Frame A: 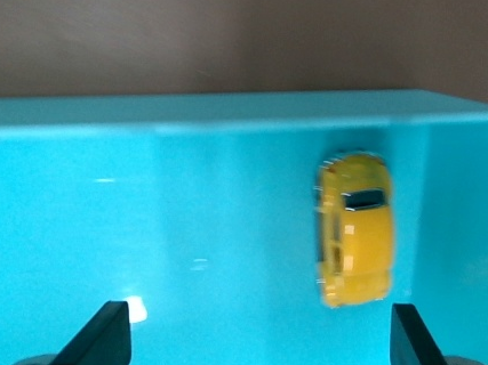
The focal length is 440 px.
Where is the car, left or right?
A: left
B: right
B

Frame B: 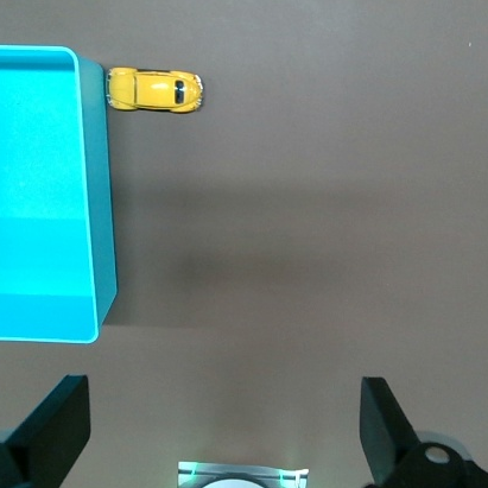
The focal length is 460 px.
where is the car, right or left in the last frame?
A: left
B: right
A

